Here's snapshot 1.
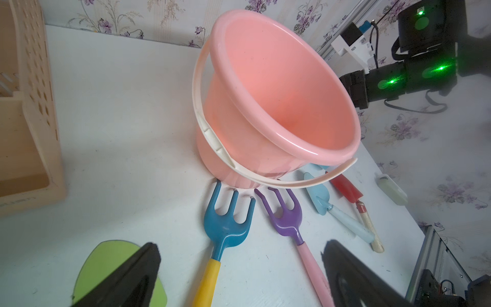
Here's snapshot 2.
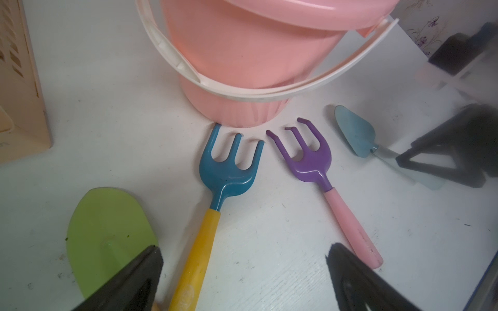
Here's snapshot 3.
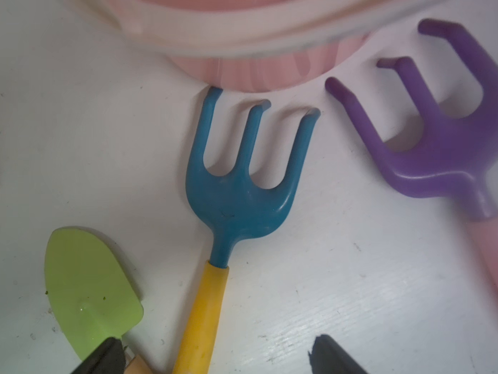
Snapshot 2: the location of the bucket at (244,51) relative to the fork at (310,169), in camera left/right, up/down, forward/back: 3.6 inches to the left, 3.5 inches up and 4.8 inches back
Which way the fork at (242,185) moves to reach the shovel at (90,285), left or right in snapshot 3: left.
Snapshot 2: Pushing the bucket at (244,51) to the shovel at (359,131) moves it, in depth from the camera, farther
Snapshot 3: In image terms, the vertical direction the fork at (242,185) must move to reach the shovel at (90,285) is down.
